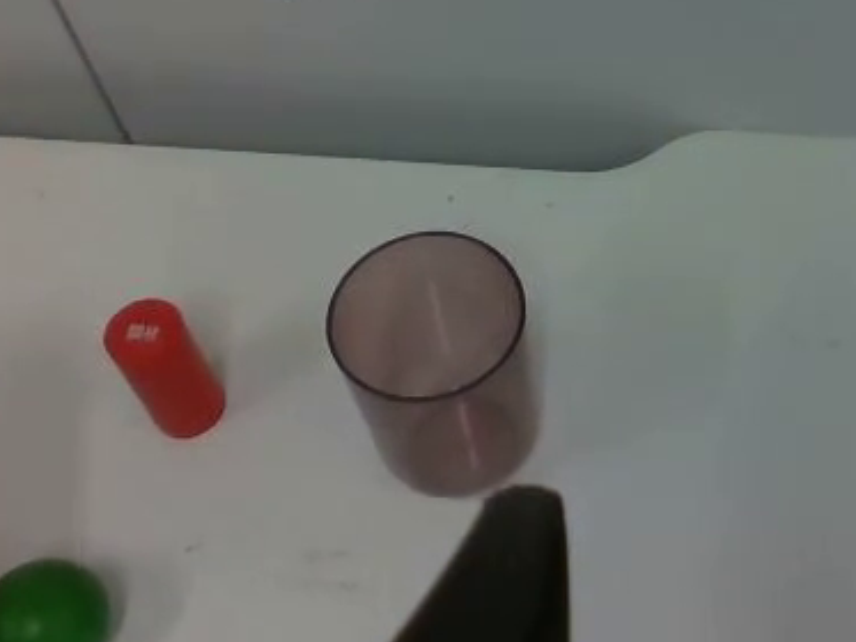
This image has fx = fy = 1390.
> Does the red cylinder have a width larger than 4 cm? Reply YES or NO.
NO
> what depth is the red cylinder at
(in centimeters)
approx. 53.1 cm
